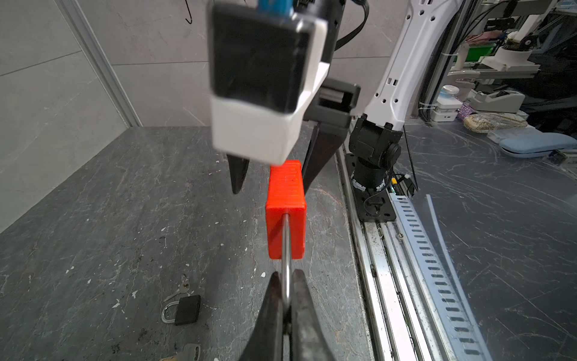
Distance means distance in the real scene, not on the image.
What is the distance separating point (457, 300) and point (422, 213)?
148 millimetres

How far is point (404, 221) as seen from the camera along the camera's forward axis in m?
0.392

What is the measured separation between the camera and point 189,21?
57.3 cm

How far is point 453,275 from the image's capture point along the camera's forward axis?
1.040ft

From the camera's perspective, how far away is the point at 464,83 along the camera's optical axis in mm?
715

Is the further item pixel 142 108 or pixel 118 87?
pixel 142 108

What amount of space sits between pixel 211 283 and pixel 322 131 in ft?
1.006

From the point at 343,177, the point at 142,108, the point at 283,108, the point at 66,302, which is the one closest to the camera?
the point at 283,108

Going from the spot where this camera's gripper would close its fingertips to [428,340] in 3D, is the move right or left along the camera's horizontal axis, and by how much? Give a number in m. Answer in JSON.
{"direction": "right", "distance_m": 0.183}

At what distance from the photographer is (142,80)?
2.220 ft

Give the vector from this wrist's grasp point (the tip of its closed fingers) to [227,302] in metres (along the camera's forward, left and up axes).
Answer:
(0.210, 0.090, -0.134)

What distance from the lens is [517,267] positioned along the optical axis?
0.320 m

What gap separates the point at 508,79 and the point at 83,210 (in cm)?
159.9

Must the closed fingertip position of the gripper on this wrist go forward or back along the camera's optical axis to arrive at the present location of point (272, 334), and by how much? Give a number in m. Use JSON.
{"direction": "back", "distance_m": 0.034}

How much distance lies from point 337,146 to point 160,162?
572mm

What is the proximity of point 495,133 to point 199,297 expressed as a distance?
2.638ft

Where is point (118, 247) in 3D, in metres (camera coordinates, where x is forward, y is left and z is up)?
(0.378, 0.318, -0.135)

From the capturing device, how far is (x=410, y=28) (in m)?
0.304

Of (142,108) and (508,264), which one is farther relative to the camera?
(142,108)

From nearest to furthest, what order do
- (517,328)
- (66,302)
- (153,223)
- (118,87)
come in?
(517,328), (66,302), (153,223), (118,87)

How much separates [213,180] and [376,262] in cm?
39.0

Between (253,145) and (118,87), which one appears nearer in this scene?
(253,145)

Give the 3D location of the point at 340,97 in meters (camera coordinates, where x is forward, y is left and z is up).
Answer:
(0.143, -0.037, 0.049)

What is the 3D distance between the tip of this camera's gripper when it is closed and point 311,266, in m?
0.267

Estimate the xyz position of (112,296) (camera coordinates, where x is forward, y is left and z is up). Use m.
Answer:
(0.317, 0.275, -0.185)

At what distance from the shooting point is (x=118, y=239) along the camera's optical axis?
0.391 metres

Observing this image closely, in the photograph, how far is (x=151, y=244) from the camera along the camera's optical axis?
38.1cm
